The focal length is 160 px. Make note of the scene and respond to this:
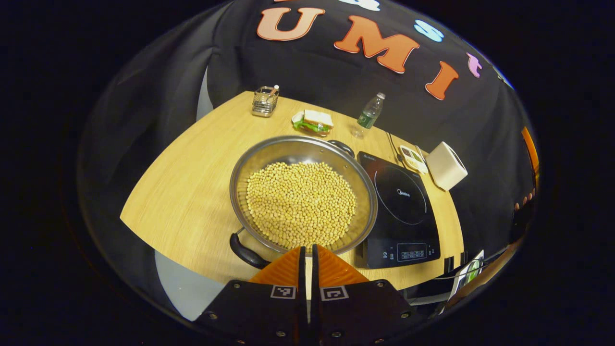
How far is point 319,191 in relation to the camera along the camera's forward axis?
0.295m

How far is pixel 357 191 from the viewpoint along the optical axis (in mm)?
293

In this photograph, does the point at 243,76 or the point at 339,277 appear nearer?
the point at 339,277

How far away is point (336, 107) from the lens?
0.688 metres

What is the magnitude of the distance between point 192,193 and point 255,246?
0.545 feet

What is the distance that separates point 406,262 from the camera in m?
0.192

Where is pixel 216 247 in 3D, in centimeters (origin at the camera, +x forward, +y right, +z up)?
(18.7, -14.6, -13.3)

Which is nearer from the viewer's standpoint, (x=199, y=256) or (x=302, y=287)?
(x=302, y=287)

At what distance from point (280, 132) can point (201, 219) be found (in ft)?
1.121

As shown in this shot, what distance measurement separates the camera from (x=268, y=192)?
264mm

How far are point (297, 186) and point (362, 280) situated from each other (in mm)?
230

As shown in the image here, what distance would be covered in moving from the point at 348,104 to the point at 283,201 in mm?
647

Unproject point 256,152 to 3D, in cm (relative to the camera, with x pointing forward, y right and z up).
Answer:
(26.1, -9.2, 4.5)

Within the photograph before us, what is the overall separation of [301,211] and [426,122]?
2.552 feet

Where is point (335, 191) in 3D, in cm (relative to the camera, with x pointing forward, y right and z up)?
(30.0, 5.7, -4.0)

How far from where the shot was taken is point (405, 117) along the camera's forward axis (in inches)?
23.92

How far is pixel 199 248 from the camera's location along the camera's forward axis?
0.173m

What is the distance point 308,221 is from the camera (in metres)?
0.248

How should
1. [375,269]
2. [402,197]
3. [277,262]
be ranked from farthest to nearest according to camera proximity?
[402,197] > [375,269] > [277,262]

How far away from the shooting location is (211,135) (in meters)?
0.347

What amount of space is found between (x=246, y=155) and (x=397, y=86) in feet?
2.414

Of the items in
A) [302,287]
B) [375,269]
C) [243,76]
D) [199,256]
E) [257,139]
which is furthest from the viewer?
[243,76]

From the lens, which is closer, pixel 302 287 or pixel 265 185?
pixel 302 287
